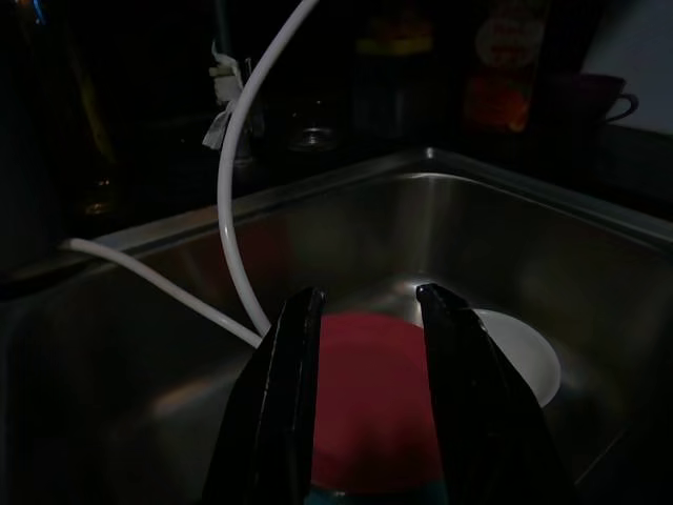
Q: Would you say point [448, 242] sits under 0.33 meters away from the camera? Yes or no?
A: No.
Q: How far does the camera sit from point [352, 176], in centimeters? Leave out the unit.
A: 50.3
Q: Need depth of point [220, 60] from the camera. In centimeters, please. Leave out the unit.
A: 40.4
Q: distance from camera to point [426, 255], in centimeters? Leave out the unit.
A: 56.1
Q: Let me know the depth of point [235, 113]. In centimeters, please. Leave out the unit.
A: 32.4
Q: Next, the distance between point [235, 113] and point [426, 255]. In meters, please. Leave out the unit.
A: 0.324
